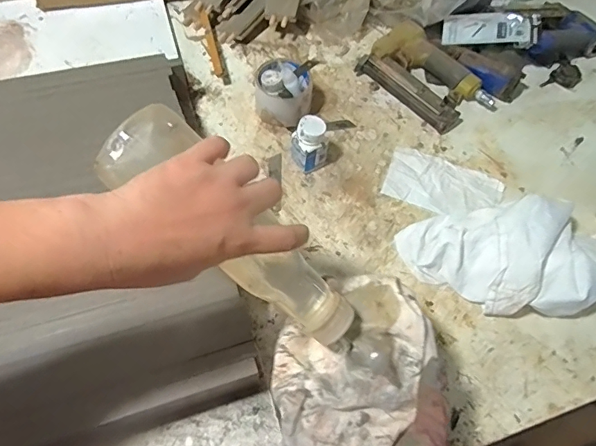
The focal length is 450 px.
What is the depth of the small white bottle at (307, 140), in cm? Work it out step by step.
Edges: (310, 114), (308, 173)
Actual size ~ 7.9 cm
Apparent size = sqrt((310 - 308)**2 + (173 - 114)**2) = 59 px
Depth = focal length * actual size / apparent size = 450 * 7.9 / 59 = 60.3 cm
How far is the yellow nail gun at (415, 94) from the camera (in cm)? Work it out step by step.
Edges: (396, 25), (494, 111)
Actual size ~ 20.9 cm
Apparent size = sqrt((494 - 396)**2 + (111 - 25)**2) = 130 px
Depth = focal length * actual size / apparent size = 450 * 20.9 / 130 = 72.3 cm
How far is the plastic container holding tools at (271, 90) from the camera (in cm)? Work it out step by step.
Edges: (283, 59), (283, 127)
Actual size ~ 9.9 cm
Apparent size = 127 - 59 = 68 px
Depth = focal length * actual size / apparent size = 450 * 9.9 / 68 = 65.5 cm
